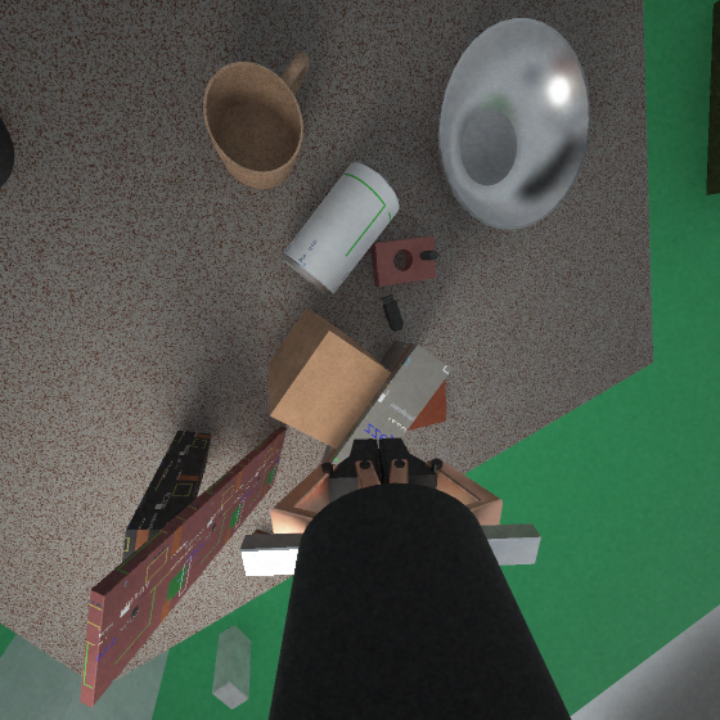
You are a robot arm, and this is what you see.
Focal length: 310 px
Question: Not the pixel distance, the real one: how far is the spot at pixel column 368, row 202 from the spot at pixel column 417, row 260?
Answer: 10.5 cm

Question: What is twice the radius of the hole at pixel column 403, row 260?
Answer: 2.5 cm

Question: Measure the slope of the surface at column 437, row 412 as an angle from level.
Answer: 0°

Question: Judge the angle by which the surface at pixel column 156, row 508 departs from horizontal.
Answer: 90°

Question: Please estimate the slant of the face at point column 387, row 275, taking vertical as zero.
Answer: 90°

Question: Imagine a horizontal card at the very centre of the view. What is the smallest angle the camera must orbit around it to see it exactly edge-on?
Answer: 67°

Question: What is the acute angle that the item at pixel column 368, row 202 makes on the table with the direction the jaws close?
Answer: 48°

